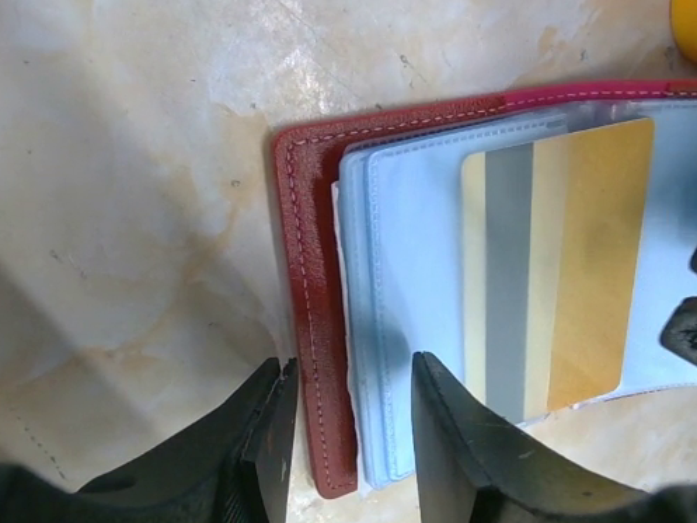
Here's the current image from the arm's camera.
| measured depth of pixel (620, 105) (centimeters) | 14.7 |
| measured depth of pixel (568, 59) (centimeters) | 15.2 |
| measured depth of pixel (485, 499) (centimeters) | 6.5 |
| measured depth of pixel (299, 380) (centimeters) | 15.6 |
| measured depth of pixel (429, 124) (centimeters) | 14.0 |
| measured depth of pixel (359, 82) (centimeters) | 13.2 |
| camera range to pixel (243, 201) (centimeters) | 13.2 |
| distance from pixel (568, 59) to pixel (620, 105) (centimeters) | 1.7 |
